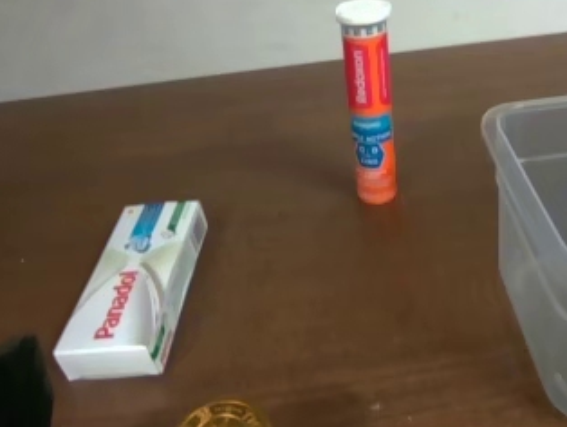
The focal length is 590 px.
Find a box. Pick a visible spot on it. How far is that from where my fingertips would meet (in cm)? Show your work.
Where the fingertips would meet: pixel (331, 363), depth: about 9.5 cm
Box: pixel (116, 337), depth: about 29.4 cm
Ahead = object depth - fingertip depth = 29.4 - 9.5 = 19.9 cm
Right of the fingertips: about -11.0 cm
Down from the fingertips: about 5.8 cm
Straight-line distance = sqrt(ahead^2 + right^2 + down^2) = sqrt(19.9^2 + (-11.0)^2 + 5.8^2) = 23.5 cm
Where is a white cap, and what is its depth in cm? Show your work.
Position in the image: (362, 11)
Opposite edges: (336, 12), (389, 12)
Span in pixels = 389 - 336 = 53 px
Physical span: about 3.0 cm
Depth = focal length * physical span / span in pixels = 590 * 3.0 / 53 = 33.4 cm
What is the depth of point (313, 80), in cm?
58.7
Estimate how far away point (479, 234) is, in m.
0.37
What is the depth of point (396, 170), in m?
0.41
